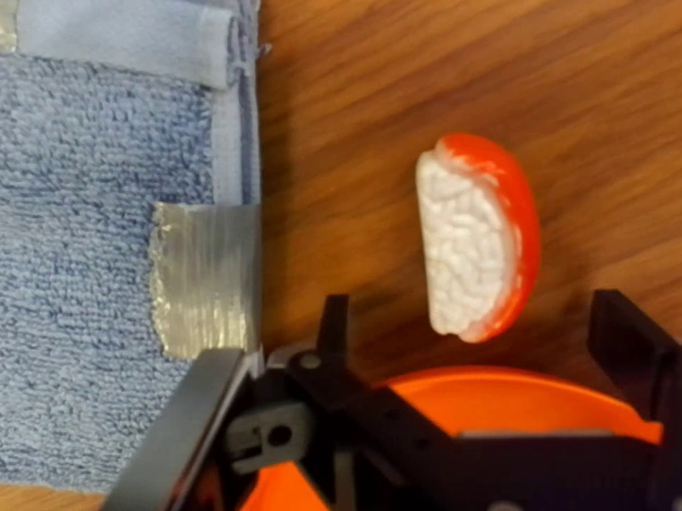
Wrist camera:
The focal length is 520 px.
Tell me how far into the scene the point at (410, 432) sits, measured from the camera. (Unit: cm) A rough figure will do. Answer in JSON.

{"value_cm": 9}

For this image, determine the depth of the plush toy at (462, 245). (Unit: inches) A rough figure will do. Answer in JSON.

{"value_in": 6}

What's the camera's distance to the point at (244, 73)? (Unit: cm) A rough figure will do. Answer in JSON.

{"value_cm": 14}

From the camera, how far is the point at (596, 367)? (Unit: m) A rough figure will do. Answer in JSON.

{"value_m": 0.17}

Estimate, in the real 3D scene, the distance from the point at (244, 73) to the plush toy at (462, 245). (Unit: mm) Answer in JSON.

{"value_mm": 74}

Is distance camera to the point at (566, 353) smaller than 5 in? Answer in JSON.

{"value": false}

